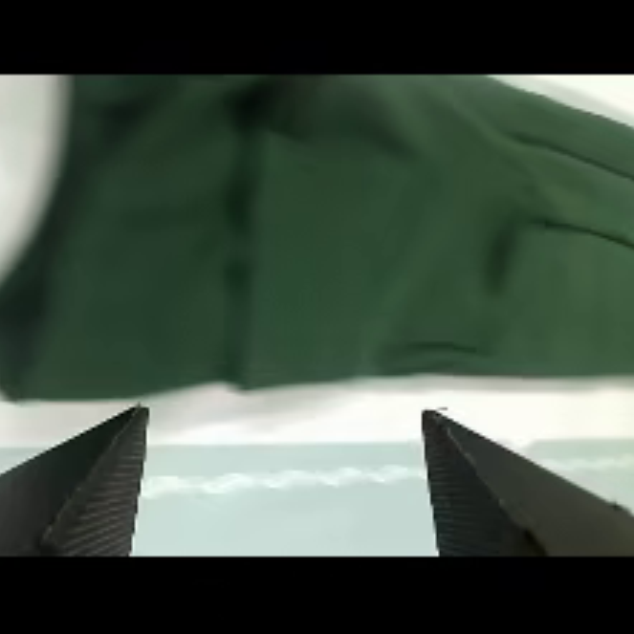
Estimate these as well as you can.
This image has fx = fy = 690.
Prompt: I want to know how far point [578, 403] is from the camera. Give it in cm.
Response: Point [578, 403] sits about 47.0 centimetres away.

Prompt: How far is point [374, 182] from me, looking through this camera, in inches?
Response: Roughly 13.4 inches.

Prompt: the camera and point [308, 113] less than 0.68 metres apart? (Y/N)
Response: Y

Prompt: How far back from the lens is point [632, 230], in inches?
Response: 18.5 inches.

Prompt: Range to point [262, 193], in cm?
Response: 30.6 centimetres, roughly.

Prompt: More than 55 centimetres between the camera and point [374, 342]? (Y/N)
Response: N

